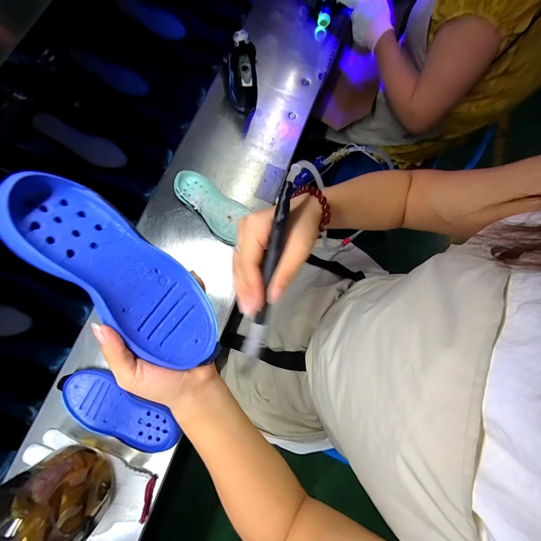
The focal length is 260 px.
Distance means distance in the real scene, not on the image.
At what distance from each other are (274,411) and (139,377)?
31.2 centimetres

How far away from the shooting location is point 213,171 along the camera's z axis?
0.57m

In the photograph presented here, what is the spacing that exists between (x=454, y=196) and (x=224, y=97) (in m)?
0.58

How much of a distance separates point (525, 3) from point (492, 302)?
54.1 centimetres

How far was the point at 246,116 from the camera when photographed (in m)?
0.61

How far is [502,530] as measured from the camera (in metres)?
0.12

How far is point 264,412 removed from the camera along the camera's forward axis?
462mm

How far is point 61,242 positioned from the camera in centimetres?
20.7

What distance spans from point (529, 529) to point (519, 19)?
655mm

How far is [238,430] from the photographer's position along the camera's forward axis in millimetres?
260

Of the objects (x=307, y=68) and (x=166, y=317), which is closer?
(x=166, y=317)

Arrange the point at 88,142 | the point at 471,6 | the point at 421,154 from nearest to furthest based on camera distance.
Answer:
the point at 471,6 < the point at 88,142 < the point at 421,154

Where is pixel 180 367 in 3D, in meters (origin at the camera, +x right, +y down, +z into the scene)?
(-0.081, 0.087, 0.235)

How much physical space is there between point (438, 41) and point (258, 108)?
36.8 cm

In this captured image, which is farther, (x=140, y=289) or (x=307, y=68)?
(x=307, y=68)

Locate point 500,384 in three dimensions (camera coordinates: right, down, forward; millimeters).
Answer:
(121, 60, 138)

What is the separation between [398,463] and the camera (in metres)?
0.17

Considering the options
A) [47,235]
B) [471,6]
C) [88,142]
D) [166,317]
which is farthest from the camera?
[88,142]

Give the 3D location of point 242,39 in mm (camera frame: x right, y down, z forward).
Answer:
(-57, -461, 521)

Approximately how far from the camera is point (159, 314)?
9.63 inches

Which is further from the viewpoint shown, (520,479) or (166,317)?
(166,317)

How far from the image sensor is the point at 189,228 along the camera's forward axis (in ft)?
1.78

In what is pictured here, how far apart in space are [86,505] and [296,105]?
86.2 centimetres
